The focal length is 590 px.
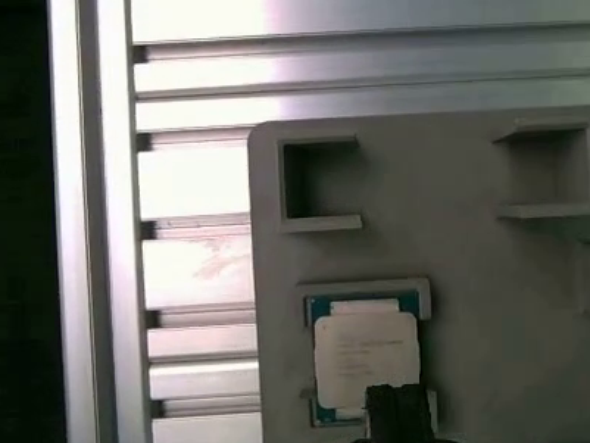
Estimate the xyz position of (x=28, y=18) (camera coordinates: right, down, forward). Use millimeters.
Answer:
(-501, -385, 1130)

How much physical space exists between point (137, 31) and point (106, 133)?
0.158 feet

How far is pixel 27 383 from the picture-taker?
1.16 m

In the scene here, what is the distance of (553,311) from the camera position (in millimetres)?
251

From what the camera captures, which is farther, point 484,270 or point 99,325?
point 99,325

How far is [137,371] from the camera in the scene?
0.898ft

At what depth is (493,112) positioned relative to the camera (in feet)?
0.82

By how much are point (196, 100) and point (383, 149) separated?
87 mm

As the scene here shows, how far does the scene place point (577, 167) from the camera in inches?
8.68

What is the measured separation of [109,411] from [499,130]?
0.706 feet

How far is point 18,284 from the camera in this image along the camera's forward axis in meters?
1.16

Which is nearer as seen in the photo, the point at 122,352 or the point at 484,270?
the point at 484,270

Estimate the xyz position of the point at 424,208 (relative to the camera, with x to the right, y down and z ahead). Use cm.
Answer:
(5.7, -0.6, 25.4)

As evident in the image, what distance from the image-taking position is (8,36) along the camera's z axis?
1.14 metres

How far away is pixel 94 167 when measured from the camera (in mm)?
272

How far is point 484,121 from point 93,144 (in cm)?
17.6

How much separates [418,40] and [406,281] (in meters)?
0.11

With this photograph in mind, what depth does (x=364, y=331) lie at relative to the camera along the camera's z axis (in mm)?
243

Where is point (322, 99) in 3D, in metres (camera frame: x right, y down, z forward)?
(0.013, -0.055, 0.262)

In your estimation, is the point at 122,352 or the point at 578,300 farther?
the point at 122,352

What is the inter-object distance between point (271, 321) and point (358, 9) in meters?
0.14
